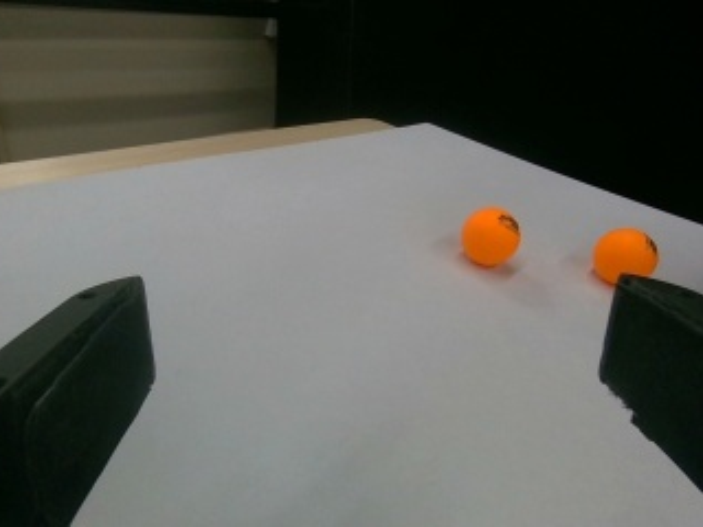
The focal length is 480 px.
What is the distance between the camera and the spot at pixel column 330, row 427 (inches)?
8 inches
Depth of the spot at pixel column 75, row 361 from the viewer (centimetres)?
6 centimetres
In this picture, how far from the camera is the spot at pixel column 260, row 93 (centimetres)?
173 centimetres
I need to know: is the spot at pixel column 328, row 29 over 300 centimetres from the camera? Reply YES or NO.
NO
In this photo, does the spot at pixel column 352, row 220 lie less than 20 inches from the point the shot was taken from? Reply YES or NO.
YES
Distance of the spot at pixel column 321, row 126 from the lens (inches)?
25 inches
